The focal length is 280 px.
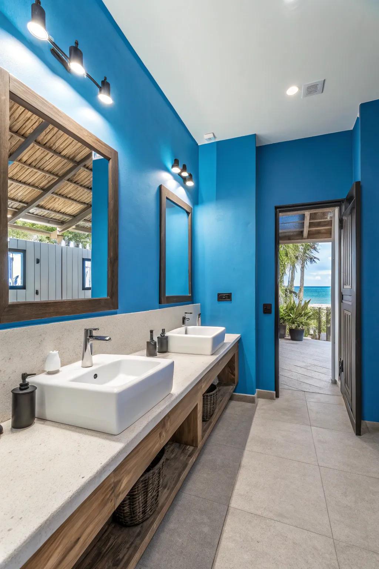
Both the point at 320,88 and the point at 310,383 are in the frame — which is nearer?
the point at 320,88

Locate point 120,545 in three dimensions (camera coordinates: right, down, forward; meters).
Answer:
(-0.27, 1.01, 1.08)

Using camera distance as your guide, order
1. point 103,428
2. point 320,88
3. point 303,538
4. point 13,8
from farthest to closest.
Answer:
point 320,88 > point 303,538 > point 13,8 > point 103,428

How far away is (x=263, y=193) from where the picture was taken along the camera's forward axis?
3.27 m

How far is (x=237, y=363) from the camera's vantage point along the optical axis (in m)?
3.01

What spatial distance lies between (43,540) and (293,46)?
9.10 feet

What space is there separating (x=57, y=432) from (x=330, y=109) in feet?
10.6

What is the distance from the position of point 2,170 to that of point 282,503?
84.2 inches

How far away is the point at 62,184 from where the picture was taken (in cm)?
140

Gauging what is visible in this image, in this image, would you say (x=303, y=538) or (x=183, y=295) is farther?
(x=183, y=295)

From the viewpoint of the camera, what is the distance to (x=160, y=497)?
1322 millimetres

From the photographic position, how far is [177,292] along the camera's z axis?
2.71m

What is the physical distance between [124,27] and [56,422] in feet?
7.52

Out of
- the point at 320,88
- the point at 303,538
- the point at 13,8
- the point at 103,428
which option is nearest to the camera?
the point at 103,428

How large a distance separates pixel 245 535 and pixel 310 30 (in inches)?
116

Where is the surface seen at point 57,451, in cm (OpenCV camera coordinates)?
(-40, 50, 84)

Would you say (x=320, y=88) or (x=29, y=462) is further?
(x=320, y=88)

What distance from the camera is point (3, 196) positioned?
3.52 feet

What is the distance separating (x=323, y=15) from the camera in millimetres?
1729

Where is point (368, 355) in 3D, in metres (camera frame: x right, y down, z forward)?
(1.60, 0.63, 2.50)

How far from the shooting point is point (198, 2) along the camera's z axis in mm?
1658

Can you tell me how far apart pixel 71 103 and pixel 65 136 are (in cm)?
18

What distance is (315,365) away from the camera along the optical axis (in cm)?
460
